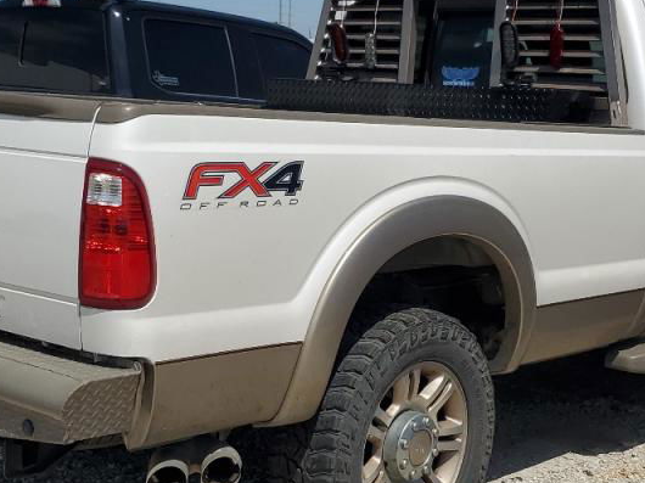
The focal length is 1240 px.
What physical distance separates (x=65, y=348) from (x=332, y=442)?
0.88m

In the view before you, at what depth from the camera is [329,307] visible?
3592 mm

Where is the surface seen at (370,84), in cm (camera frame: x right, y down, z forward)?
(21, -68, 535)

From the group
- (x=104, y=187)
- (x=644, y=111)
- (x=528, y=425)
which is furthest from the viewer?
(x=528, y=425)

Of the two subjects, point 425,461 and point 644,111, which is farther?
point 644,111

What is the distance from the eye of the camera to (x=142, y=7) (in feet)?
24.3

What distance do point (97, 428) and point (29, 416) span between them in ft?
0.61

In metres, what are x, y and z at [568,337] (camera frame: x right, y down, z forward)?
(0.94, 0.37, 4.68)

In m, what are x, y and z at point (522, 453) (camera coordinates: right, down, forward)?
(0.89, 0.94, 5.42)

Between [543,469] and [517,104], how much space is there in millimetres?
1550

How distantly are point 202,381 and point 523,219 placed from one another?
148cm

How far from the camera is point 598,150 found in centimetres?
463

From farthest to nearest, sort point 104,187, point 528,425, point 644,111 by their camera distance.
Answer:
1. point 528,425
2. point 644,111
3. point 104,187

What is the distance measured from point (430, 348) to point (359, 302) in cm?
29

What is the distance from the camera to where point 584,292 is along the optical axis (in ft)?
15.2

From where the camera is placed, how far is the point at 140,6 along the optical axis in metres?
7.38

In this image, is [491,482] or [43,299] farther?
[491,482]

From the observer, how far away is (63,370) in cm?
318

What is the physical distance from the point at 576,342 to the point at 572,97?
1.03 meters

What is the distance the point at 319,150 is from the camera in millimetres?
3565

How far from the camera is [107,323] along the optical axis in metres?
3.16

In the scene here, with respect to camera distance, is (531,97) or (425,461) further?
(531,97)

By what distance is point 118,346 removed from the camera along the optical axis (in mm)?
3165
